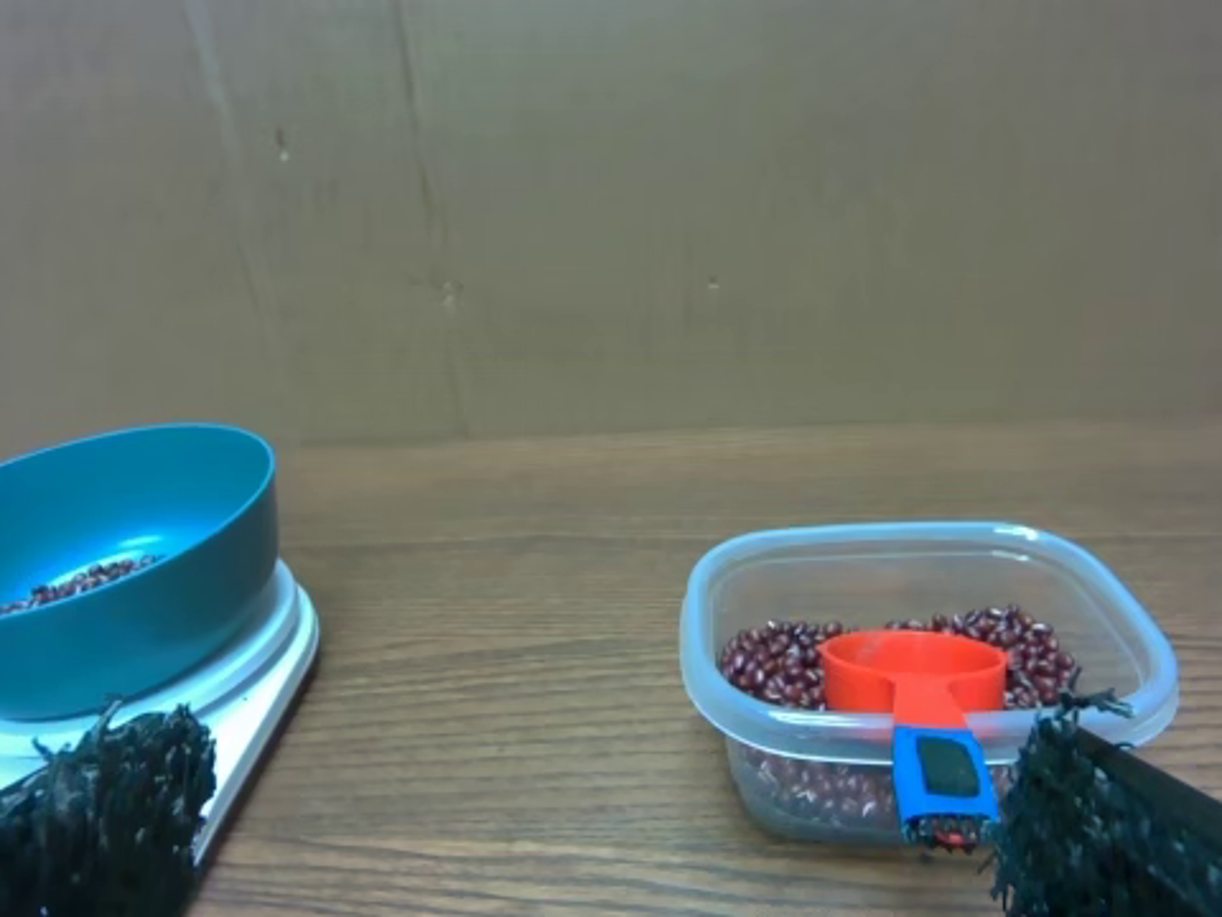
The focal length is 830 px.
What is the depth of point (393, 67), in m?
0.54
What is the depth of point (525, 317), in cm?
60.3
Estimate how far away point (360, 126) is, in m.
0.55
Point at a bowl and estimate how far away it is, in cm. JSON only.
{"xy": [143, 492], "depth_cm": 42.9}
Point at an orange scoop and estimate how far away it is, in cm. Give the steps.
Position in the image: (945, 686)
Edge pixels: (824, 675), (1002, 683)
Span in pixels = √((1002 − 824)² + (683 − 675)²) = 178 px
Real span ≈ 5.9 cm
Depth = focal length × real span / span in pixels = 830 × 5.9 / 178 = 27.5 cm
